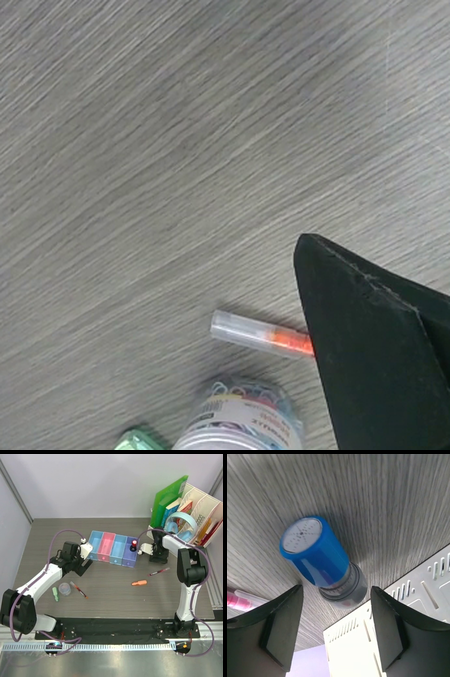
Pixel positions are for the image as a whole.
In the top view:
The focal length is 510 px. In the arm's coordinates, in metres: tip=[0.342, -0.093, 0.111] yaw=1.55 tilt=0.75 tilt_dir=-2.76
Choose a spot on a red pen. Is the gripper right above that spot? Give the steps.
Red pen: at (261, 334)
Going straight down, the gripper lands at: (217, 177)
Error right in the picture ≈ 0.025 m
Error up in the picture ≈ -0.073 m
Picture right, in the arm's axes = (cos(yaw), sin(yaw)) = (cos(1.55), sin(1.55)) = (0.021, 1.000)
Picture up, in the arm's axes = (-sin(yaw), cos(yaw)) = (-1.000, 0.021)
Move = error right × picture right + error up × picture up = 0.025 × (0.021, 1.000) + (-0.073) × (-1.000, 0.021) = (0.074, 0.023) m
New position = tip + move = (0.342, -0.093) + (0.074, 0.023) = (0.416, -0.070) m
Distance to move = √(0.074² + 0.023²) = 0.077 m
Lined up (within 0.02 m)? 0.077 ≥ 0.02, so no
